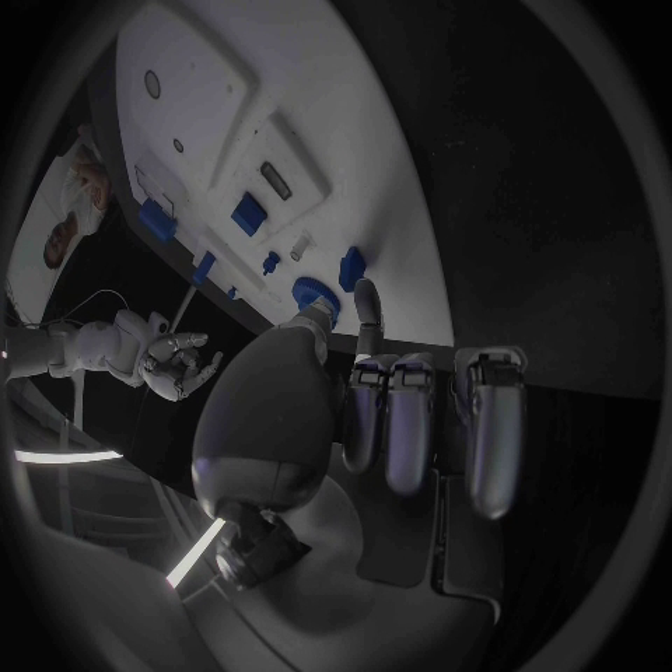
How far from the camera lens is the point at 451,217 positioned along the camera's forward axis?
90 millimetres

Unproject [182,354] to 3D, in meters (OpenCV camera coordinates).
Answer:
(-0.291, 0.027, 0.282)

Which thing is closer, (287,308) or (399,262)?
(399,262)

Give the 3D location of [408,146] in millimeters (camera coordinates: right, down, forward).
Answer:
(33, -73, 69)

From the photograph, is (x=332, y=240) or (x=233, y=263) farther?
(x=233, y=263)

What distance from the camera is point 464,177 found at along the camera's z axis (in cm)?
6.9

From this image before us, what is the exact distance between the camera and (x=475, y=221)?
0.083m

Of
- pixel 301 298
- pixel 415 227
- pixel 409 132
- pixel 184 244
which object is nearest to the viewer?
pixel 409 132

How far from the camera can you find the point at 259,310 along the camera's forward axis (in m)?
0.382

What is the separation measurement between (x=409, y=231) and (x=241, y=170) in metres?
0.118

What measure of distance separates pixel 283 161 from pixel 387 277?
10.2 centimetres

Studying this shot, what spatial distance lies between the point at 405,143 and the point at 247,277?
23.4cm

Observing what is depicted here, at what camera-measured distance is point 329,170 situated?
0.094m

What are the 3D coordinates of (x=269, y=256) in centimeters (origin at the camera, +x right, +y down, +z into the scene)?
(-7.4, -6.9, 18.9)

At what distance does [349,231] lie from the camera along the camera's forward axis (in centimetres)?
12.8

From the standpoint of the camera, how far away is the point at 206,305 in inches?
43.30

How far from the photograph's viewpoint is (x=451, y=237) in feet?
0.326

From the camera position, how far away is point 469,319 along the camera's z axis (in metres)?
0.145

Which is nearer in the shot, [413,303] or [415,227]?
[415,227]

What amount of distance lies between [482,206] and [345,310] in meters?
0.167

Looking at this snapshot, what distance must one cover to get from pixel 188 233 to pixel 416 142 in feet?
1.061

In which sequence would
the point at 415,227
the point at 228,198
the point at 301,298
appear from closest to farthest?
the point at 415,227 < the point at 228,198 < the point at 301,298

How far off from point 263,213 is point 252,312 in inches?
14.70
